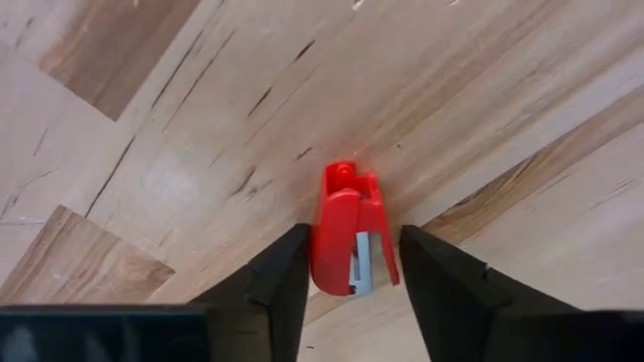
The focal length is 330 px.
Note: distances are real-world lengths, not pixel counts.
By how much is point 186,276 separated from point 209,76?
0.230 ft

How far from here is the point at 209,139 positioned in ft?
0.267

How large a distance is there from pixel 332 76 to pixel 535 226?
0.231ft

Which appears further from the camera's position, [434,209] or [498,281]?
[434,209]

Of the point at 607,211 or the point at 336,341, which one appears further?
the point at 336,341

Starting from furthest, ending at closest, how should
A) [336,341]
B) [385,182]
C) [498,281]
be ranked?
[336,341] → [385,182] → [498,281]

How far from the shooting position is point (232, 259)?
0.105 meters

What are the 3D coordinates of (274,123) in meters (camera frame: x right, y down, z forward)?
(-0.012, -0.015, 0.078)

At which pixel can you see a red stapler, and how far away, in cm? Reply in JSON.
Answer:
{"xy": [346, 241], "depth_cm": 8.8}

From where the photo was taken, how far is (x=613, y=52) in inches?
2.58

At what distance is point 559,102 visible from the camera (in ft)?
0.235

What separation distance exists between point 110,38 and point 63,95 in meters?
0.021

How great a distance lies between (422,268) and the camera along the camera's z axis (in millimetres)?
82

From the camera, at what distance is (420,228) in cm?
9.4

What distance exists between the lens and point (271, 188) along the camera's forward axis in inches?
3.49

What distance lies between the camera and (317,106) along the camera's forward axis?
7.5 centimetres

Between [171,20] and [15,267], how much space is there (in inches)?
4.30

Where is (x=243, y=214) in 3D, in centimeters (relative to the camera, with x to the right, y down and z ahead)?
(-2.3, 0.9, 9.4)
